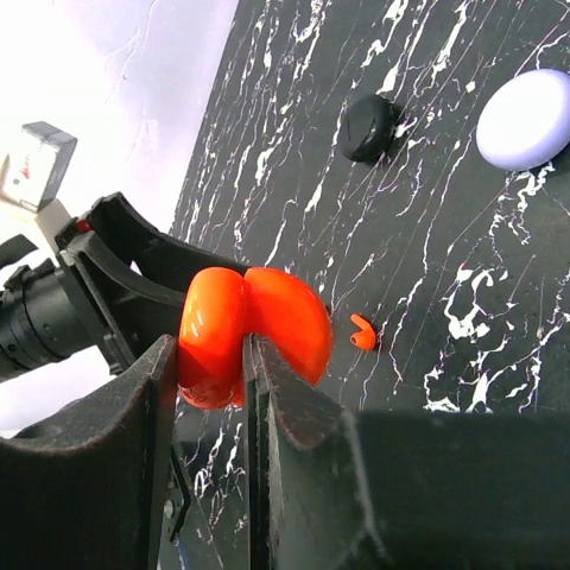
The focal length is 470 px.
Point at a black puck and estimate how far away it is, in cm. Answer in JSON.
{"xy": [369, 126], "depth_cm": 33.2}
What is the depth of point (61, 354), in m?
0.29
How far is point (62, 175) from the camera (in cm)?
27.0
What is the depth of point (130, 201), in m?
0.76
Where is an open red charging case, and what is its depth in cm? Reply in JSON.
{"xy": [286, 318], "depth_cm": 15.3}
